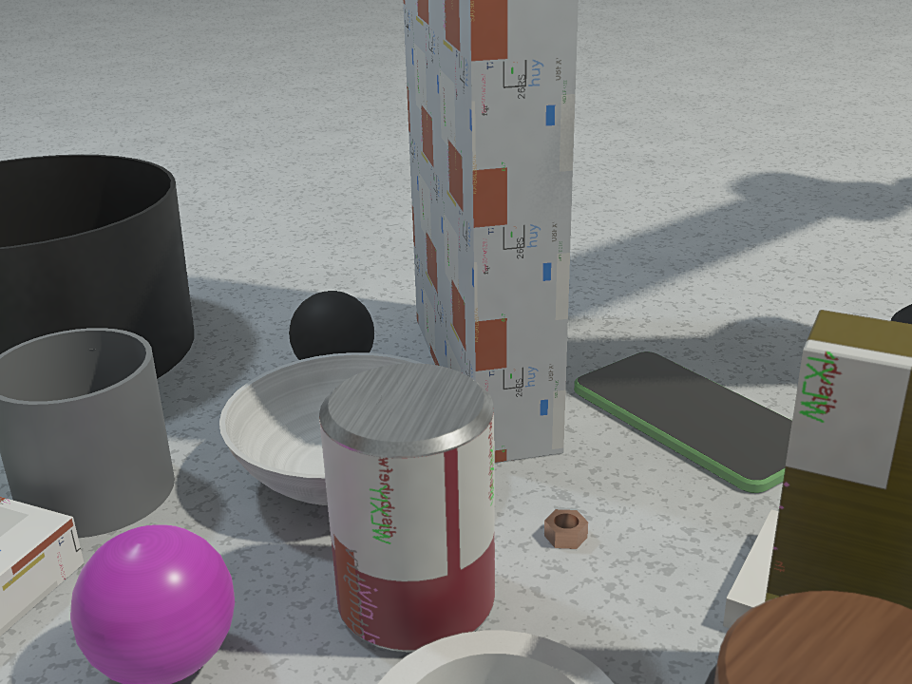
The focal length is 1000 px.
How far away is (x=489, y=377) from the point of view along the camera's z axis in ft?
1.795

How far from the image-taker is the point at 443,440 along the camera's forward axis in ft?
1.294

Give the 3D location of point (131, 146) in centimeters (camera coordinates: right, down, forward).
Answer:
(-39.0, -23.5, 119.6)

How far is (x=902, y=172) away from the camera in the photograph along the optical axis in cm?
104.3

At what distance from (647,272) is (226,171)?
51.3cm

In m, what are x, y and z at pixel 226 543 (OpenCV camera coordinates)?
(-0.118, 0.104, 0.512)

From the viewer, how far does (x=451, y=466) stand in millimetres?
398

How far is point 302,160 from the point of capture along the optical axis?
1.131 meters

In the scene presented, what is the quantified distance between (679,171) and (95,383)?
0.695m

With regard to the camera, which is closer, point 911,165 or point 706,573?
point 706,573

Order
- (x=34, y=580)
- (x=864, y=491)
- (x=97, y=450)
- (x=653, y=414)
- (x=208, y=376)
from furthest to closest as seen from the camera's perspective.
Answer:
1. (x=208, y=376)
2. (x=653, y=414)
3. (x=97, y=450)
4. (x=34, y=580)
5. (x=864, y=491)

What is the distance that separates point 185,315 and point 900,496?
50.1 cm

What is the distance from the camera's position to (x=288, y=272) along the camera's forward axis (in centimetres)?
83.6

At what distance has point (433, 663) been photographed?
402mm

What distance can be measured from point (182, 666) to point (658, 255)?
57.0cm

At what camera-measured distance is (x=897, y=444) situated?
0.333 metres
